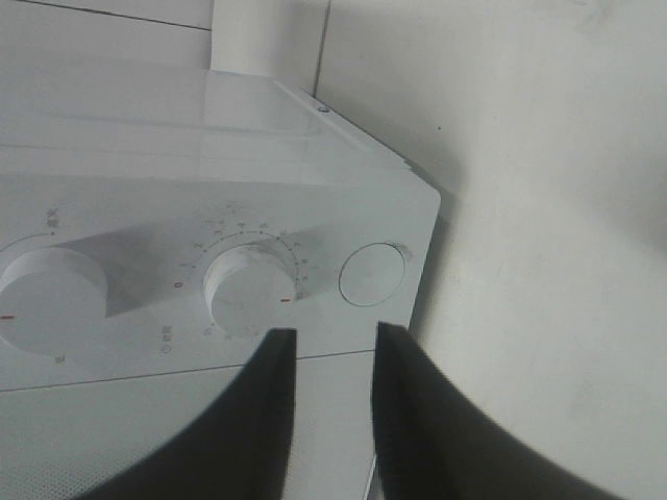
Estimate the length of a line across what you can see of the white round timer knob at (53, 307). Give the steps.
True size ≈ 4.1 cm
Opposite edges: (53, 247), (53, 354)
Apparent size = 354 − 247 = 107 px
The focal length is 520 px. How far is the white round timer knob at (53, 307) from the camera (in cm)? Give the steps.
Distance from the camera = focal length × true size ÷ apparent size = 520 × 4.1 ÷ 107 = 19.9 cm
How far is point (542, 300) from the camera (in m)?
0.213
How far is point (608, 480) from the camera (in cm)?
18.3
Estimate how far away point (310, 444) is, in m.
0.293
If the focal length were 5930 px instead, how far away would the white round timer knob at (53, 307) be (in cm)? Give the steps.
Distance from the camera = focal length × true size ÷ apparent size = 5930 × 4.1 ÷ 107 = 227.2 cm
